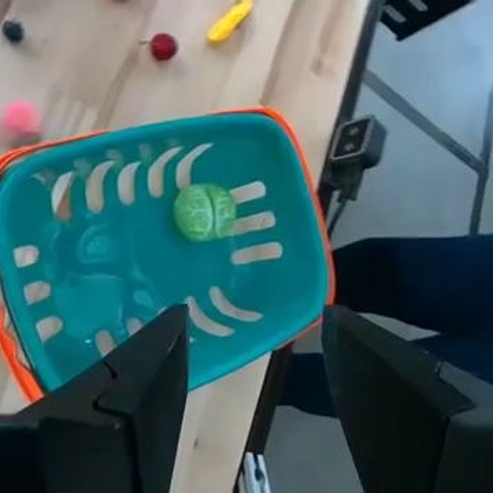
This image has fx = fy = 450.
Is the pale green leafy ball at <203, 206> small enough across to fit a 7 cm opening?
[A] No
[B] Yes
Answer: B
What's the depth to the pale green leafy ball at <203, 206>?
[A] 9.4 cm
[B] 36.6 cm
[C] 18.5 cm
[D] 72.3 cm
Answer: B
